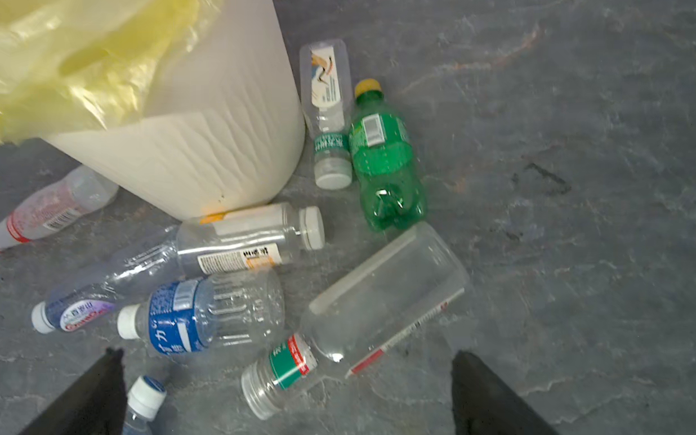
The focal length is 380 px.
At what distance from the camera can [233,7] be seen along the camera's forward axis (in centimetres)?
23.6

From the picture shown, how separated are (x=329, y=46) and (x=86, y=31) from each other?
300 mm

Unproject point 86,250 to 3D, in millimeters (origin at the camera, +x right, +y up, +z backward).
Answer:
(-336, -41, -452)

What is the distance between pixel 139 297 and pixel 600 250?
0.441 m

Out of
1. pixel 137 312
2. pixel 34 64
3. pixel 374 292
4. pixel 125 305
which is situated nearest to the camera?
pixel 34 64

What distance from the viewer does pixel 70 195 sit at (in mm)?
413

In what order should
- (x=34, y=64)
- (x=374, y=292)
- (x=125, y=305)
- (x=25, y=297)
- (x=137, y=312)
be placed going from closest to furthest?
(x=34, y=64), (x=374, y=292), (x=137, y=312), (x=125, y=305), (x=25, y=297)

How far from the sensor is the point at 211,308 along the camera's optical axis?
0.342 m

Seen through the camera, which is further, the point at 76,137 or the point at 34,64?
the point at 76,137

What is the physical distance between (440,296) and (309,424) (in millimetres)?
158

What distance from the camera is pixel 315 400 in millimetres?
366

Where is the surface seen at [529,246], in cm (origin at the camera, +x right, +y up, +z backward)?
(16.2, -2.1, -38.9)

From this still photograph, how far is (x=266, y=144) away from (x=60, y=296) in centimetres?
26.7

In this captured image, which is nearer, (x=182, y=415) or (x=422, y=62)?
(x=182, y=415)

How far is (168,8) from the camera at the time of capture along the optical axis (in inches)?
7.39

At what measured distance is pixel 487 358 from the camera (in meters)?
0.362

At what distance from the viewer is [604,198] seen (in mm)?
395

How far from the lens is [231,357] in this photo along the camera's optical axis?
0.387 meters

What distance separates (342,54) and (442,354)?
30.6 cm

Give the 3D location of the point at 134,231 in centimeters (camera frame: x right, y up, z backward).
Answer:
(-27.0, -1.7, -45.1)

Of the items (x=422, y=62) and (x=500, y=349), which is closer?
(x=500, y=349)

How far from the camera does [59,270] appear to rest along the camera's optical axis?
0.447 metres

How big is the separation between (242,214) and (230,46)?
0.569 ft
